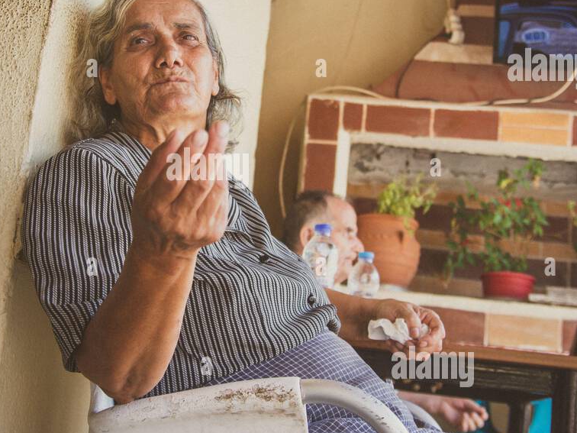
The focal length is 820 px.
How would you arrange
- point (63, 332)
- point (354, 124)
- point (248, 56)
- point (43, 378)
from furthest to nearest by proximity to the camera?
point (354, 124) > point (248, 56) > point (43, 378) > point (63, 332)

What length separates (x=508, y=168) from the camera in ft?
12.6

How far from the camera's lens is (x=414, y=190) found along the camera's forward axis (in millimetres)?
3567

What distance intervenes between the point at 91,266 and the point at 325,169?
257cm

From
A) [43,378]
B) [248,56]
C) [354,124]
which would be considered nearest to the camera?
[43,378]

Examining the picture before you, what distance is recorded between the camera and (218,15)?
2020 millimetres

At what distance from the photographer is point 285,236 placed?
8.26 ft

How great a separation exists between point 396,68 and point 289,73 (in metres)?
0.52

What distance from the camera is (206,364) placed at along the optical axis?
1079 millimetres

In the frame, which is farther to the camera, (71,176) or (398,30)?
(398,30)

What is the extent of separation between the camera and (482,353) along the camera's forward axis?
1705 millimetres

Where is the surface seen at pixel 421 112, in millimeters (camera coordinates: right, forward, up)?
(566, 3573, 445)

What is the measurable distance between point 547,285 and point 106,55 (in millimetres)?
3019

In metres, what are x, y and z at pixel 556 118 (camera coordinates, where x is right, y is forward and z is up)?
(1.12, 3.57, 0.41)

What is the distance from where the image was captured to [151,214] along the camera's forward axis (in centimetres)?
81

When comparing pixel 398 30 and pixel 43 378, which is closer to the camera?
pixel 43 378

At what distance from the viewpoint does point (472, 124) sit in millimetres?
3565

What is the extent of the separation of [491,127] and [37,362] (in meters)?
2.77

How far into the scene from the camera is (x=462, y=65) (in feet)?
12.1

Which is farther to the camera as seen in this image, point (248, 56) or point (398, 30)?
point (398, 30)

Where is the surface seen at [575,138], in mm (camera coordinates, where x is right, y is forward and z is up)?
(1192, 3555, 327)

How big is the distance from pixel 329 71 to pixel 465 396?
2391 mm

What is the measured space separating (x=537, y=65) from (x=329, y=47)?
0.99 metres
